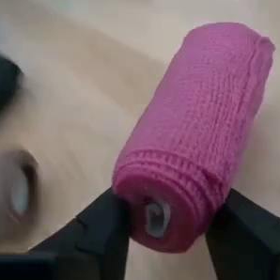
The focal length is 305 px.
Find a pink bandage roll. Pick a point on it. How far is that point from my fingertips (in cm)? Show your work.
Where the fingertips would meet: pixel (164, 192), depth ≈ 10.9 cm
Pink bandage roll: pixel (197, 130), depth ≈ 8.9 cm
Forward = object depth - fingertip depth = 8.9 - 10.9 = -2.0 cm
Right of the fingertips ≈ 0.8 cm
Down from the fingertips ≈ -2.1 cm
Distance = √(forward² + right² + down²) = √((-2.0)² + 0.8² + (-2.1)²) = 3.0 cm
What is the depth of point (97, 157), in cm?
18.0
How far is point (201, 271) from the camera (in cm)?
12.6
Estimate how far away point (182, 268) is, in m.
0.129
